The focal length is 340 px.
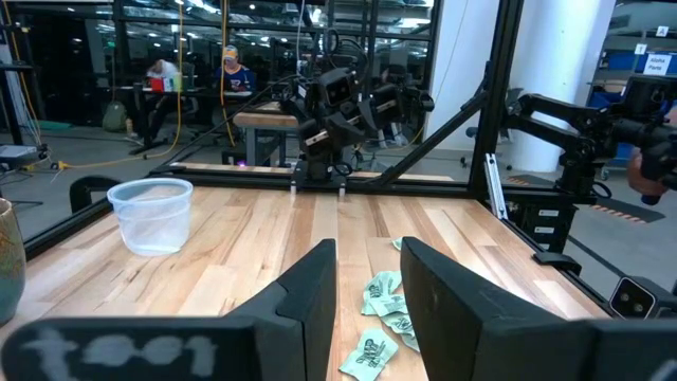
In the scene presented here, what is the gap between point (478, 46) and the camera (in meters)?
3.676

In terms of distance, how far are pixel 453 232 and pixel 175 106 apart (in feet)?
12.494

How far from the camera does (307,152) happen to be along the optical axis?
60.5 cm

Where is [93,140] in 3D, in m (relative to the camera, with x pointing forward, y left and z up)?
(4.230, 3.085, 0.665)

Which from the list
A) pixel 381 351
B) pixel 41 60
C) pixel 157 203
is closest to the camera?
pixel 381 351

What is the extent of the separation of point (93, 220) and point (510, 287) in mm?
645

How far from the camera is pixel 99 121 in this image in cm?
411.4

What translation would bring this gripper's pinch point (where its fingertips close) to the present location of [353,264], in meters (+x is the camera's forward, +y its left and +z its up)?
(0.376, -0.008, -0.081)

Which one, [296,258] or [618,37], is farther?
[618,37]

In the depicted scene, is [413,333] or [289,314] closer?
[289,314]

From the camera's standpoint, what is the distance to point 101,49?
12.746 ft

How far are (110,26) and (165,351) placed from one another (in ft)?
16.293

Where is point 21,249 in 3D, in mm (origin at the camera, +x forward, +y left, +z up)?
(332, 312, -54)

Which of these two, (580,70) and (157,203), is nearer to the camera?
(157,203)

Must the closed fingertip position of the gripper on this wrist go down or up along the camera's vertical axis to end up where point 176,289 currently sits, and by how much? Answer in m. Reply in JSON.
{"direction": "down", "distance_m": 0.094}

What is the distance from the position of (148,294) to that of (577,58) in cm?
428.9

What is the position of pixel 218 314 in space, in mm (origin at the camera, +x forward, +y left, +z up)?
(366, 131, -130)

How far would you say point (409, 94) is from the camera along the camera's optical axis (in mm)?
596

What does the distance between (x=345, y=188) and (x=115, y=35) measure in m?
4.314

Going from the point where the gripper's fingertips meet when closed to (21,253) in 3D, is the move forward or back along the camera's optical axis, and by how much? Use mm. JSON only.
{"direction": "forward", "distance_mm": 222}

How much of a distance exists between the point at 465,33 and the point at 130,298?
13.433ft

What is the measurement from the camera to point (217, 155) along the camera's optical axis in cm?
342.7

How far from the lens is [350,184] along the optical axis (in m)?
0.783

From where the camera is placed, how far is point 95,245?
0.484 meters

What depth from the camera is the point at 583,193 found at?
0.808 m

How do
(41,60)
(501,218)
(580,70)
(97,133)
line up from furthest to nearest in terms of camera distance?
(97,133) → (41,60) → (580,70) → (501,218)

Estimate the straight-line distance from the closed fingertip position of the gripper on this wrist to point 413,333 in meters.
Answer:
0.280
